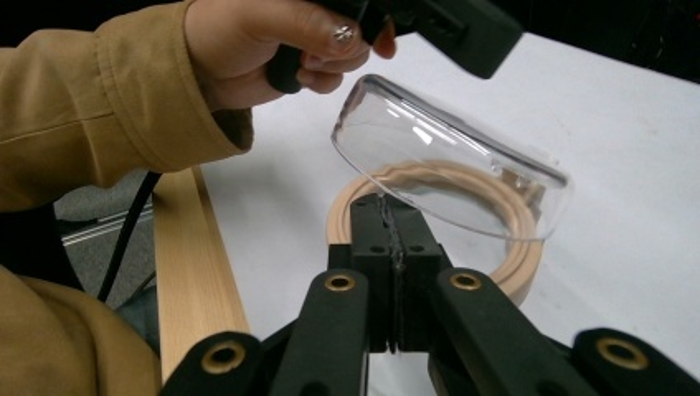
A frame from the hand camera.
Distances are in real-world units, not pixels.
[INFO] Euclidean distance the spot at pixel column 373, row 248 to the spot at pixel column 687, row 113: 424 mm.
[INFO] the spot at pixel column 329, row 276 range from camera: 73 mm.
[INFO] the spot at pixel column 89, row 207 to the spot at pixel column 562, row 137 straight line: 1329 mm.
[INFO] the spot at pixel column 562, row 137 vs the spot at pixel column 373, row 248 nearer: The spot at pixel column 373, row 248.
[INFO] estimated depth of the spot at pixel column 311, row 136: 358 mm.
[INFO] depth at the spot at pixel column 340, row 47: 167 mm.
